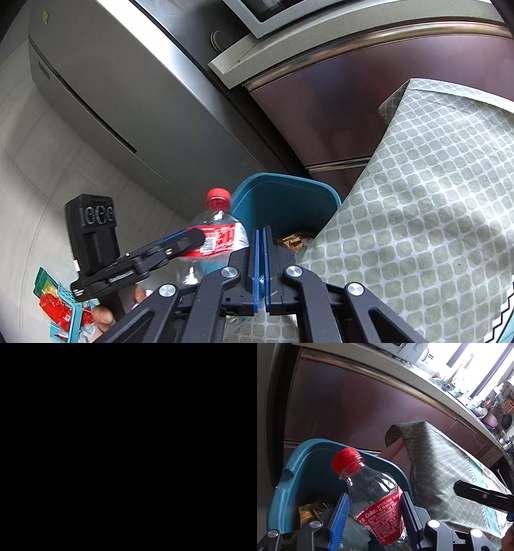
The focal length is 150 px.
Query: How far would I have to move to get from the spot at (274, 392) to the open teal bin at (295, 476) in a straight line?
Result: 10.4 in
Query: From the camera's point of view, is the spot at (348, 455) or the spot at (262, 364) farther away?
Result: The spot at (262, 364)
Query: The open teal bin at (295, 476) — depth?
Result: 6.5 in
Query: In this picture, how far from the camera is the spot at (422, 539)?
Result: 2.6 in
Query: what is distance of the spot at (450, 395) to the camera
Result: 26.8 in
Query: Tell me how far into the scene the spot at (400, 479) sits, measured from the camera.
Result: 10.4 in
Query: distance from camera to the spot at (274, 392)?
Result: 10.9 in
Query: Could you work out the distance between the spot at (348, 455) and the spot at (262, 364)?
Result: 10.2 in
